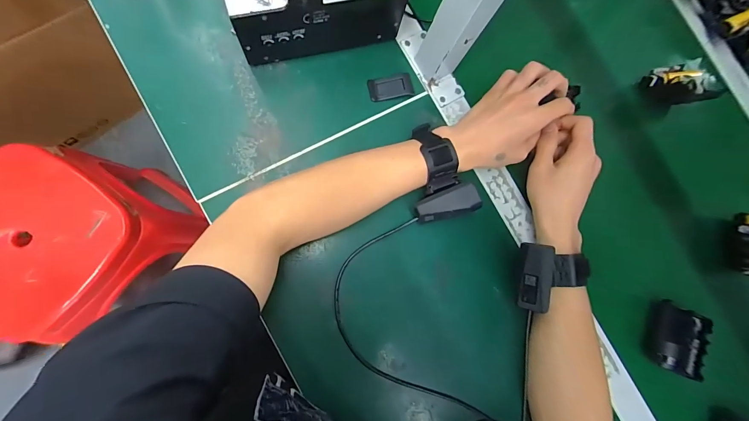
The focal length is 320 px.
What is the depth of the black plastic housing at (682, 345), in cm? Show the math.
Edges: (684, 308), (672, 371)
Real size ≈ 8.2 cm
Size in the image = √((684 - 672)² + (371 - 308)²) = 64 px
Distance from the camera = focal length · real size / size in the image = 320 · 8.2 / 64 = 41.0 cm
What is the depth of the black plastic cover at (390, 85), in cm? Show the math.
Edges: (368, 92), (412, 83)
Real size ≈ 5.4 cm
Size in the image = √((412 - 368)² + (92 - 83)²) = 45 px
Distance from the camera = focal length · real size / size in the image = 320 · 5.4 / 45 = 38.4 cm
